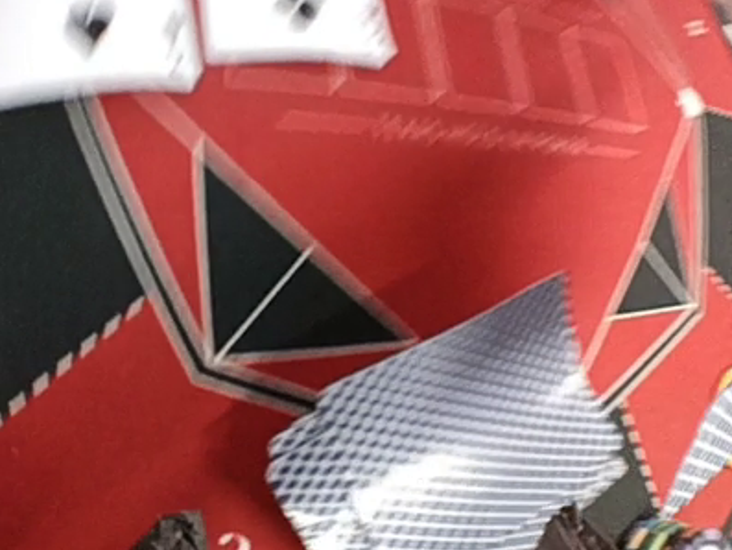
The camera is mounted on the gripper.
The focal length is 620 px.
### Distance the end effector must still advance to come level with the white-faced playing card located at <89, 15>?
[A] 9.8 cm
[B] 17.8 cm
[A]

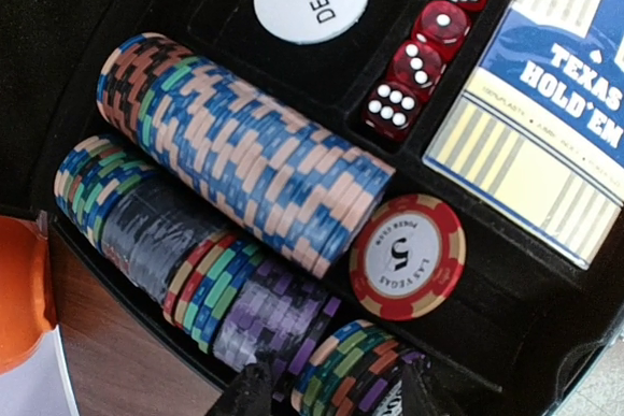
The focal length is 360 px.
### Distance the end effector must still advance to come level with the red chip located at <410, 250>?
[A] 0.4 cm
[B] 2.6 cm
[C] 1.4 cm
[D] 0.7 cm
[B]

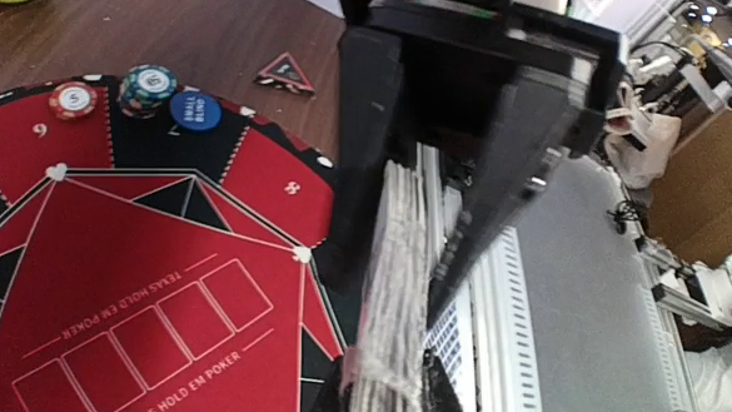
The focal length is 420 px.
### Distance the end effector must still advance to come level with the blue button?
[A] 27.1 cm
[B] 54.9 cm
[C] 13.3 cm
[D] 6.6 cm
[A]

